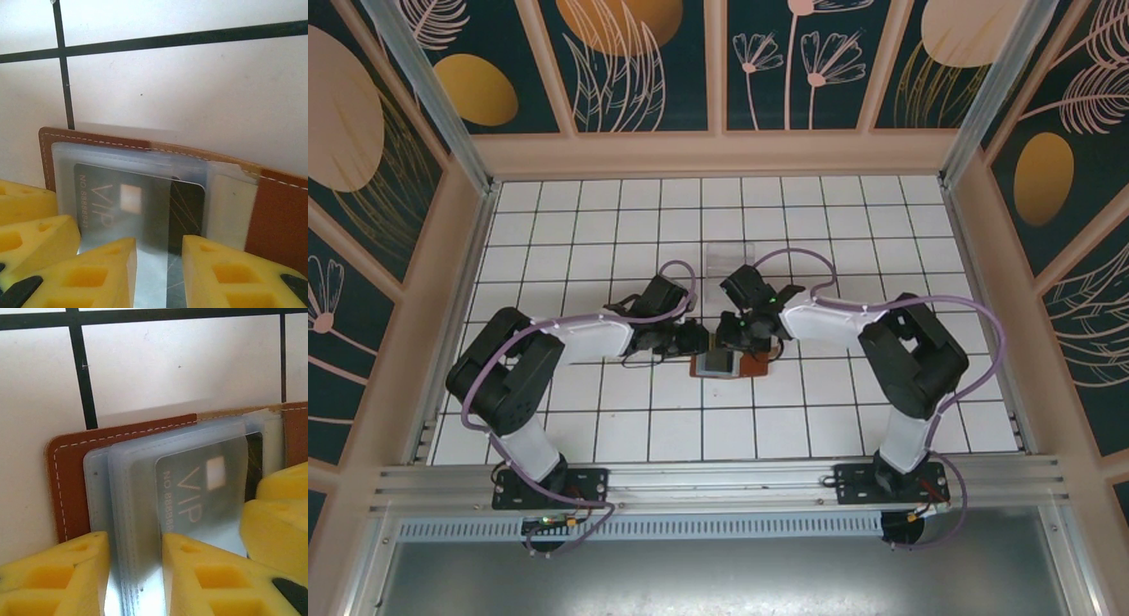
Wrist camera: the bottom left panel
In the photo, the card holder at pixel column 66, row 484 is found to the left of the gripper.
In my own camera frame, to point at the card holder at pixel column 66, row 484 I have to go up.
